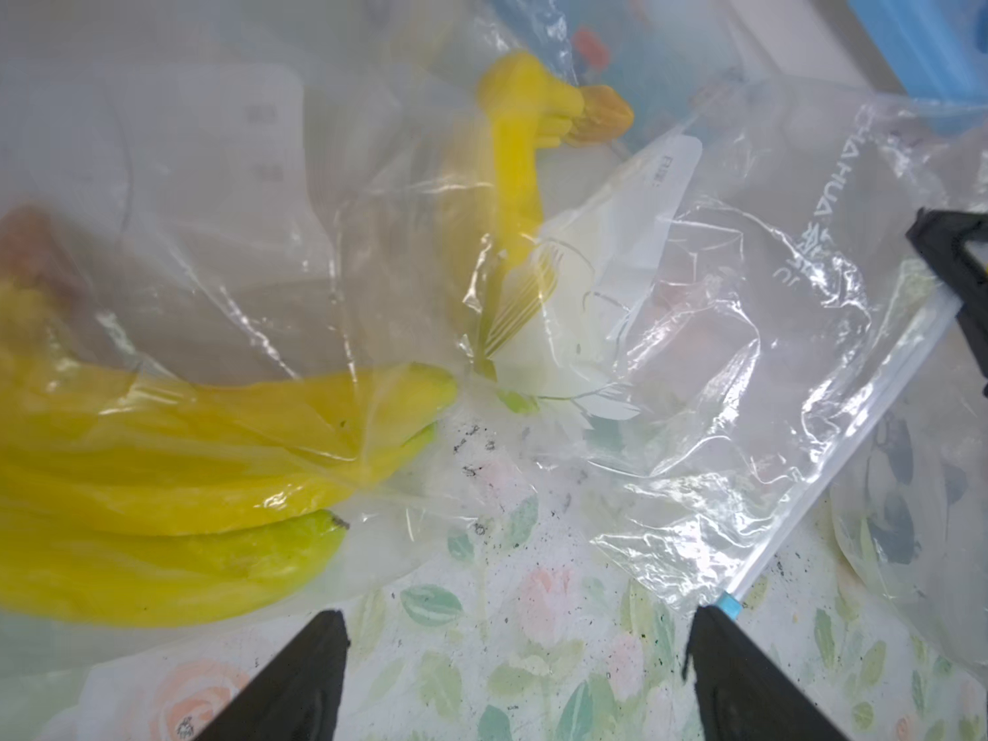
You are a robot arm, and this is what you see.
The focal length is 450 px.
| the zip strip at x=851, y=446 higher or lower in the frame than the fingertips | higher |
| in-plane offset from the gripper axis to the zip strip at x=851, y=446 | right: 5.8 inches / down: 1.0 inches |
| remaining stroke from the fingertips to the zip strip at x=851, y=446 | 4.1 inches |
